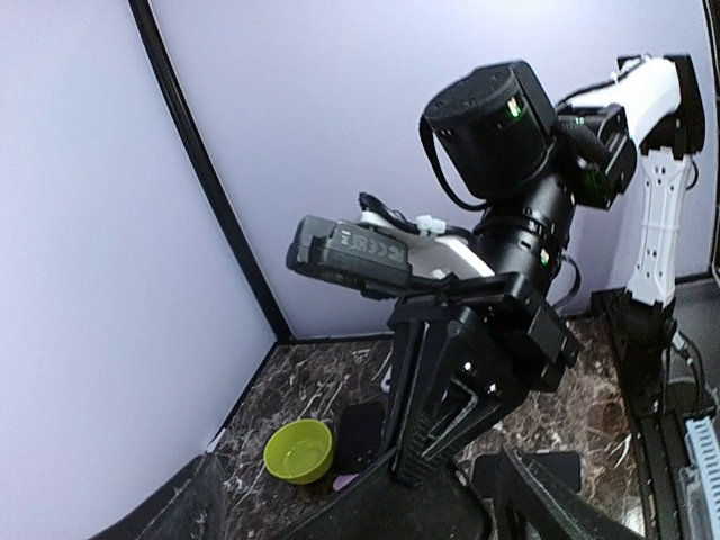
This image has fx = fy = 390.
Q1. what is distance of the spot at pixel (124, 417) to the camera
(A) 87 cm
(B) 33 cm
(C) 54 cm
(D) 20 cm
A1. C

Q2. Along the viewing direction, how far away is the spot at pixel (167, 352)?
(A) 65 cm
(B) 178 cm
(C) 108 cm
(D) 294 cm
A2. A

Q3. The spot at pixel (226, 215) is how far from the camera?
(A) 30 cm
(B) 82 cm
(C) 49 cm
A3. B

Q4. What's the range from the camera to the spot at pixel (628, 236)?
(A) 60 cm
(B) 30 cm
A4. A

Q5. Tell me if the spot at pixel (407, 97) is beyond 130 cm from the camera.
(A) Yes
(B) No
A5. B

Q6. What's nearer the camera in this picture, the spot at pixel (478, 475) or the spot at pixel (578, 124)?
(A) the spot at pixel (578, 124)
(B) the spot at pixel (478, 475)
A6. A

